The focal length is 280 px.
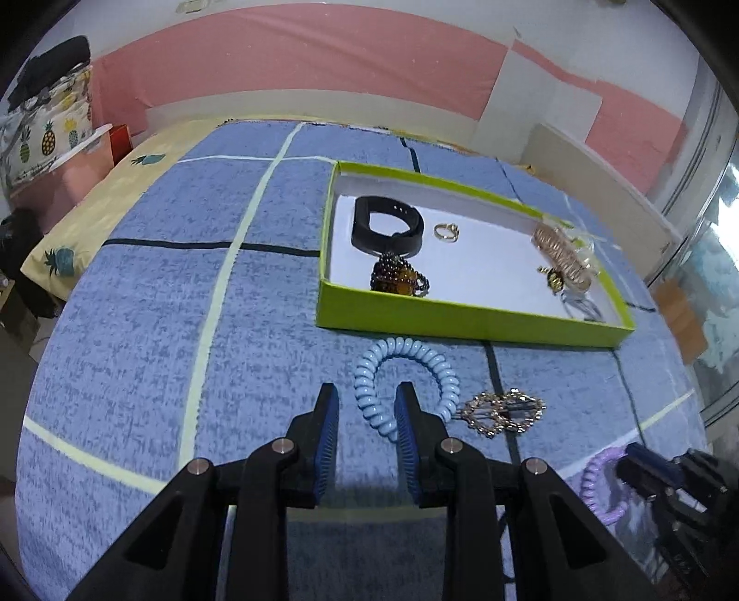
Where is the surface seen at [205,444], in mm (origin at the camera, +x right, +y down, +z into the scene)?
(-70, 56, 102)

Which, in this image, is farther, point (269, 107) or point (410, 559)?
point (269, 107)

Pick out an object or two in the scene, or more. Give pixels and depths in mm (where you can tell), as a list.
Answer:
- bedspread [139,324]: 126 mm
- black band [386,227]
- gold rhinestone clip [504,412]: 136 mm
- green tray [467,319]: 144 mm
- glass door [707,259]
- ring [446,231]

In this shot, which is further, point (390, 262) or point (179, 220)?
point (179, 220)

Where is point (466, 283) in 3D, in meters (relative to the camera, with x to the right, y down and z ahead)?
(0.073, -0.024, 0.194)

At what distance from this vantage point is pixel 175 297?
0.467 feet

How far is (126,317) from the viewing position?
12.6cm

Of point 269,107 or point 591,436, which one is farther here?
point 269,107

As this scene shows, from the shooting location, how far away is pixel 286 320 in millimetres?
148

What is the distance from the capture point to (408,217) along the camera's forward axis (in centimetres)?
21.9

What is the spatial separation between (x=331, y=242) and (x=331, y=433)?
13.4cm

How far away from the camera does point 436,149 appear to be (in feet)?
1.193

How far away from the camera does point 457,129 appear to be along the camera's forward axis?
3.670 ft

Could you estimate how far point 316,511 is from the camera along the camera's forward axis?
95mm

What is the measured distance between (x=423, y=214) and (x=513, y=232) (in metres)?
0.107

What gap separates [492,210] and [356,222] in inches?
6.15

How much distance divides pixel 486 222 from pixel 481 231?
0.022 m

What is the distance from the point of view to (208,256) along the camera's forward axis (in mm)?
166
